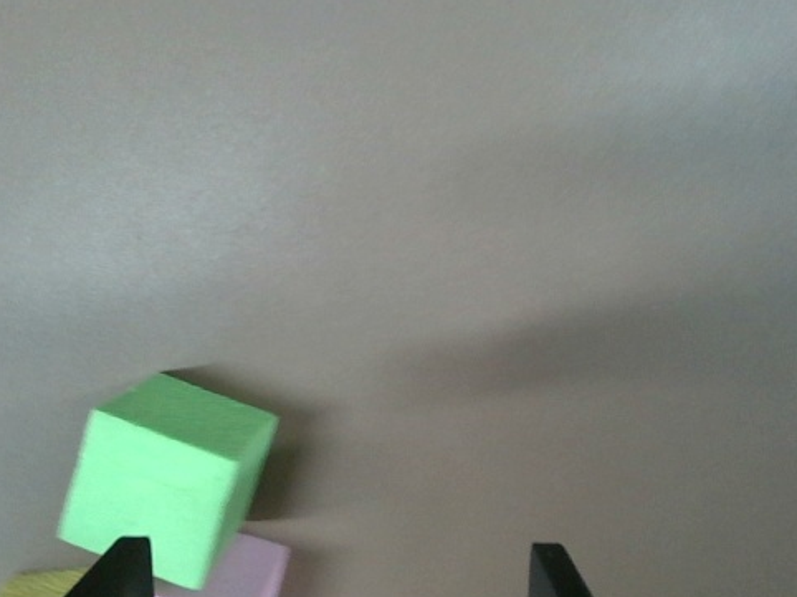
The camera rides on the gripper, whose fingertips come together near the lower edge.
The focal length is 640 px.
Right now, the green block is 4 inches from the gripper tips.
